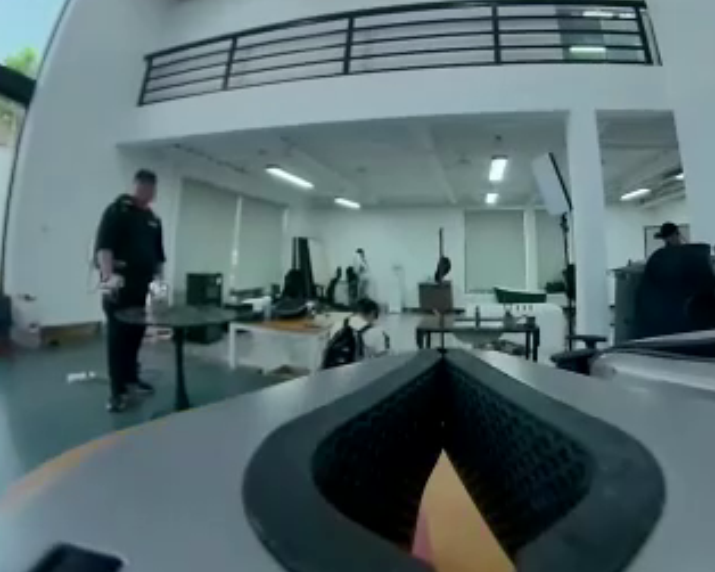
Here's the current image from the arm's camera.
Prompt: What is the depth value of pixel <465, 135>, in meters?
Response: 3.071

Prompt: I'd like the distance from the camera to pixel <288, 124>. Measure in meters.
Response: 2.758

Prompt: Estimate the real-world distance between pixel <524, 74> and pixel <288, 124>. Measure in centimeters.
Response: 202.3

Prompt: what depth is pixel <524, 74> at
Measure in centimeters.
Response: 201.9

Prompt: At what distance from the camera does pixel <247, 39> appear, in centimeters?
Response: 305.7

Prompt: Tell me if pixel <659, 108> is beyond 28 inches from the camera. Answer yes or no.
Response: yes

